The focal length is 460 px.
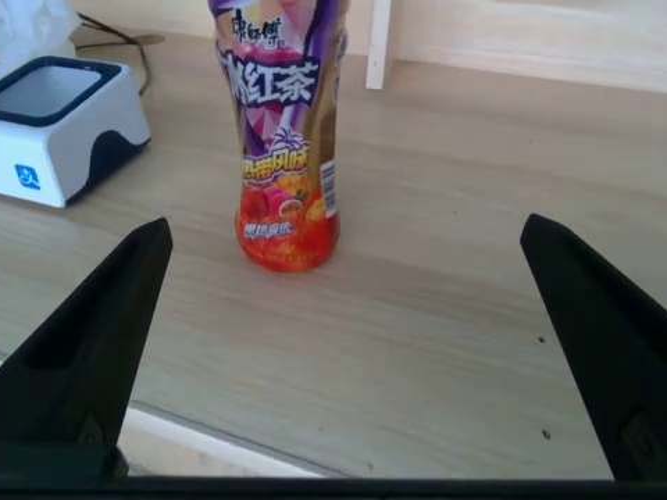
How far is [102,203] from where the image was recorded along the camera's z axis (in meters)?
0.340

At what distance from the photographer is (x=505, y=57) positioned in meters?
0.534

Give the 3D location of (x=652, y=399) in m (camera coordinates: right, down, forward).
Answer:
(0.053, 0.025, 0.079)

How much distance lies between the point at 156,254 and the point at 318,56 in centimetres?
12.9

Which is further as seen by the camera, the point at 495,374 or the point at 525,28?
the point at 525,28

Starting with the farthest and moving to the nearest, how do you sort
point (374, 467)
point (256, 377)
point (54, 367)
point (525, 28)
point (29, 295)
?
point (525, 28)
point (29, 295)
point (256, 377)
point (374, 467)
point (54, 367)

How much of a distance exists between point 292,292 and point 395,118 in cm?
24.5

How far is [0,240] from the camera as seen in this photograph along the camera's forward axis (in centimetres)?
30.6

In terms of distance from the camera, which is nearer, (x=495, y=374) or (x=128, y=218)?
(x=495, y=374)

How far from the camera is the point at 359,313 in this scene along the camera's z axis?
266mm

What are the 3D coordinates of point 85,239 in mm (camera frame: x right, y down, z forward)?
(-171, -7, 308)

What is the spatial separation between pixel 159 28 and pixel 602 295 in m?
0.714

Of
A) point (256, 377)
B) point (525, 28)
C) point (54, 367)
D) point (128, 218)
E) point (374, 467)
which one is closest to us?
point (54, 367)

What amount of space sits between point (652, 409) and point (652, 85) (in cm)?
55.3

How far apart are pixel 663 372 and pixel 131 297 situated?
9.8 cm

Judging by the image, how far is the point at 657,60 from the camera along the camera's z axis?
49.1 centimetres

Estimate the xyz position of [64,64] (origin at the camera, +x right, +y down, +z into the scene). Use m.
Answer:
(-0.220, -0.152, 0.365)

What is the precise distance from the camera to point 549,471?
0.203 metres

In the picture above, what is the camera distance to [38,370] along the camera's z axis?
0.073 meters

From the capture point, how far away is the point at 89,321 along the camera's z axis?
0.084 meters

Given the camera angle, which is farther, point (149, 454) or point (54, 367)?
point (149, 454)

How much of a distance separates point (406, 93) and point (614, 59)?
228mm

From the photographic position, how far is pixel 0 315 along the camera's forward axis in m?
0.258
